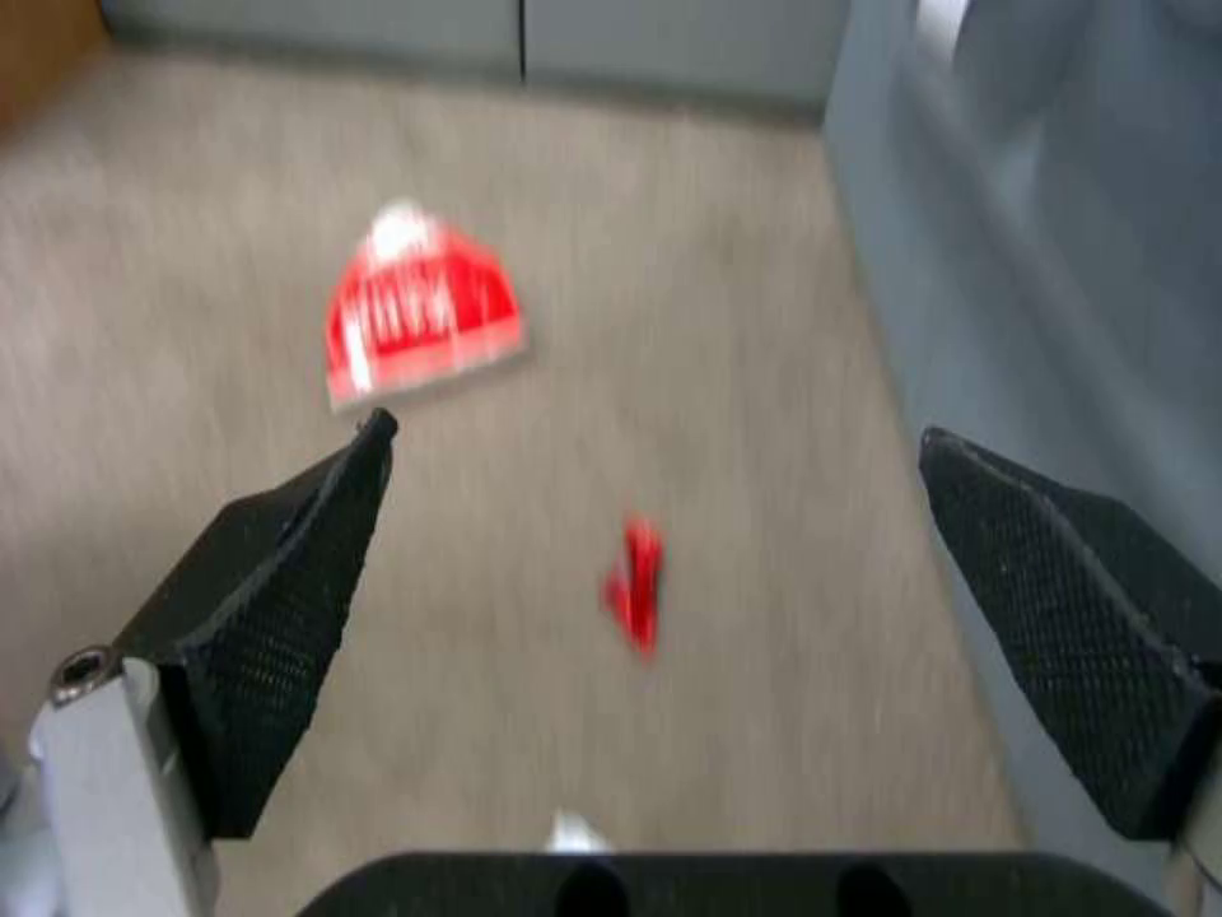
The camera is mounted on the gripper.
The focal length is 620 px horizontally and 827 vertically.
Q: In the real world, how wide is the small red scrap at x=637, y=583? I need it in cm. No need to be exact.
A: My estimate is 4 cm.
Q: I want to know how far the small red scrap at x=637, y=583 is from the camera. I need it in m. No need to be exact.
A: Roughly 0.40 m.
